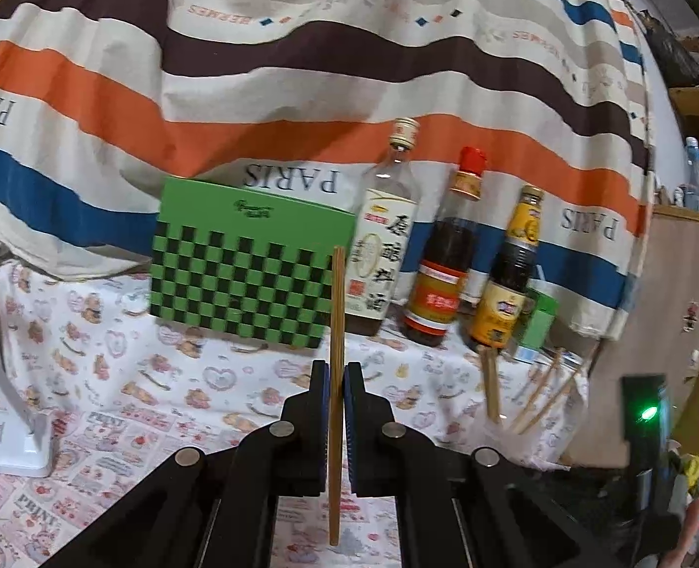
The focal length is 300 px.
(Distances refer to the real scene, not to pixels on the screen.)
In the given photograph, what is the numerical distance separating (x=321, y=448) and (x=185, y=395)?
0.971 feet

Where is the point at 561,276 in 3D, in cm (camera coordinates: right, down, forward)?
(36.2, -1.5, 42.7)

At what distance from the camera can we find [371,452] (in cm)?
7.3

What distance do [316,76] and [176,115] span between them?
0.529 feet

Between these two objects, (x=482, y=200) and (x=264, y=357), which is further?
(x=482, y=200)

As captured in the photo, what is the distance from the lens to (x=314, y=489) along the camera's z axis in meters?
0.064

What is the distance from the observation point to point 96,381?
25.8 centimetres

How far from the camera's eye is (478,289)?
0.402m

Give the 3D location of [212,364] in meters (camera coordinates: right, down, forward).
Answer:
(-0.144, 0.085, 0.291)

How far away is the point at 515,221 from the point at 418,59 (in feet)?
0.859

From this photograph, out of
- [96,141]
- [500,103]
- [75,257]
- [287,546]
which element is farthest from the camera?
[500,103]

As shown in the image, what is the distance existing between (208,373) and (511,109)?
51.3 cm

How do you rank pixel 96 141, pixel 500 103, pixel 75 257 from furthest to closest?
pixel 500 103, pixel 75 257, pixel 96 141

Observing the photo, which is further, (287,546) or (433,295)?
(433,295)

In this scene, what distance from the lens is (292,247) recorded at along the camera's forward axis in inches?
10.04

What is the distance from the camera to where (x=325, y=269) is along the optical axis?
0.267m

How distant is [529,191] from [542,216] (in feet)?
0.239

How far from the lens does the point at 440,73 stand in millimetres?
313

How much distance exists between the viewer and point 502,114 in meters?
0.341

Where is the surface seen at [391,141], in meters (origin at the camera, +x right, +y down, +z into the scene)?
(0.049, -0.161, 0.316)

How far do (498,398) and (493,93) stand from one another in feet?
1.331

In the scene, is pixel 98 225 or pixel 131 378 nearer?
pixel 98 225

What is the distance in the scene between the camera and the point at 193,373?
0.289 meters
